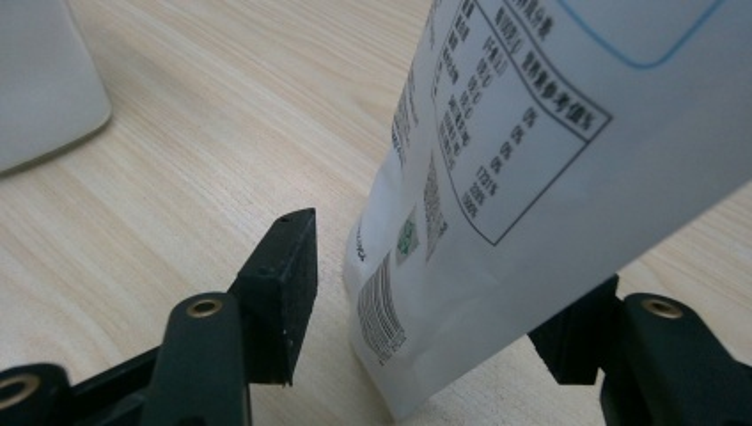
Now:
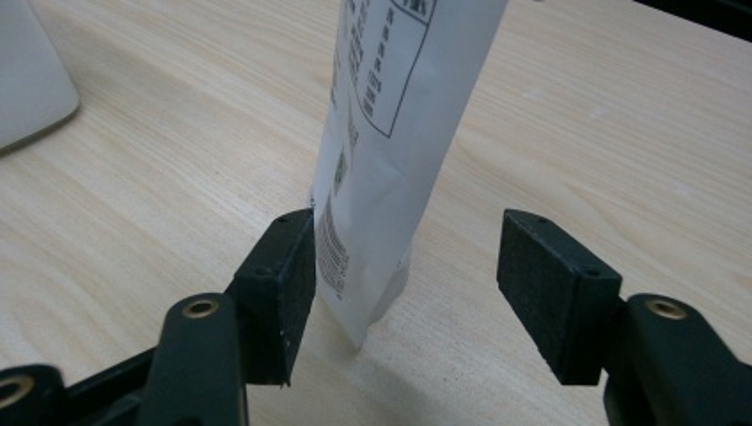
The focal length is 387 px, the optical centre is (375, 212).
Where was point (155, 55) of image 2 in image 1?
[191, 65]
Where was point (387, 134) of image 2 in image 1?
[493, 241]
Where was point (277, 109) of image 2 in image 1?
[316, 133]
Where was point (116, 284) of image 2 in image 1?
[137, 327]
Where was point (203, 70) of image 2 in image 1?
[239, 83]
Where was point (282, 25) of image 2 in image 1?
[323, 39]
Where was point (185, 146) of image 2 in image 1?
[218, 169]
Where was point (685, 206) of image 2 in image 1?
[749, 273]
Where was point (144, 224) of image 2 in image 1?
[171, 257]
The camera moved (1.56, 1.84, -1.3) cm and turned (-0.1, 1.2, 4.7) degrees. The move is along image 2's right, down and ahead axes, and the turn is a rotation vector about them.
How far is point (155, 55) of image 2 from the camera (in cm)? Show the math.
Match in image 1: (191, 65)
Lens distortion: small
Without the rotation = (191, 65) rotated by (0.1, -1.2, -4.7) degrees = (169, 79)
Parallax in y = 79 - 55 = 24 px
Pixels from centre = 79 - 212 = -133 px
Depth = (focal length * move down - pixels from centre * move ahead) / parallax = (387 * 1.84 - (-133) * (-1.3)) / 24 = (712.08 - 172.9) / 24 = 539.18 / 24 = 22.5 cm
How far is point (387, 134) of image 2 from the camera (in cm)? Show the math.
Match in image 1: (493, 241)
Lens distortion: small
Without the rotation = (493, 241) rotated by (0.1, -1.2, -4.7) degrees = (486, 231)
Parallax in x = 486 - 387 = 99 px
Pixels from centre = 486 - 375 = 111 px
Depth = (focal length * move right - pixels from centre * move ahead) / parallax = (387 * 1.56 - 111 * (-1.3)) / 99 = (603.72 - (-144.3)) / 99 = 748.02 / 99 = 7.6 cm
